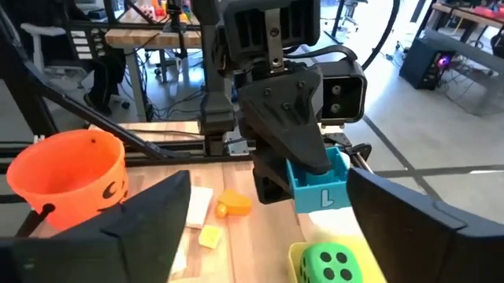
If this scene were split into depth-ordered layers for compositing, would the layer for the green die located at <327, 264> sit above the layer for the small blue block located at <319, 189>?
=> No
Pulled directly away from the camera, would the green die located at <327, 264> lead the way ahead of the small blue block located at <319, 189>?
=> Yes
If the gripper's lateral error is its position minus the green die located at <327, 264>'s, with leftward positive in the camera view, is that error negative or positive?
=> Positive
